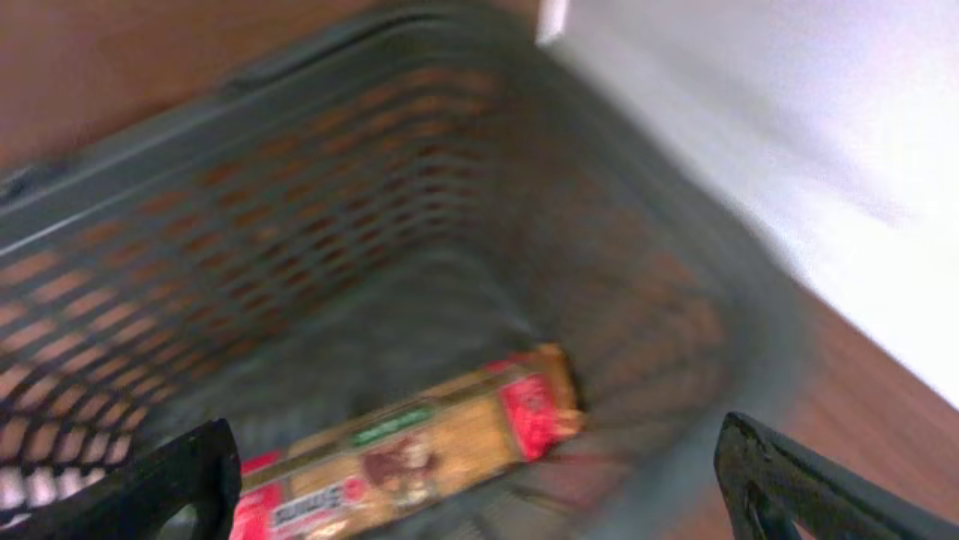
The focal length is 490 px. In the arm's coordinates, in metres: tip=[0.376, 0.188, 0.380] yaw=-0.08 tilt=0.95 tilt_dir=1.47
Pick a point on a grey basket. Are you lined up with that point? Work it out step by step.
Grey basket: pixel (244, 305)
Spot straight below the gripper: (466, 514)
Error right in the picture ≈ -0.194 m
Error up in the picture ≈ 0.156 m
Picture right, in the arm's axes = (cos(yaw), sin(yaw)) = (cos(-0.08), sin(-0.08)) = (0.997, -0.080)
Picture up, in the arm's axes = (-sin(yaw), cos(yaw)) = (0.080, 0.997)
Move = error right × picture right + error up × picture up = -0.194 × (0.997, -0.080) + 0.156 × (0.080, 0.997) = (-0.181, 0.171) m
Goal = tip + move = (0.376, 0.188) + (-0.181, 0.171) = (0.195, 0.359) m
Distance to move = √((-0.181)² + 0.171²) = 0.249 m
Lined up (within 0.02 m)? 0.249 ≥ 0.02, so no
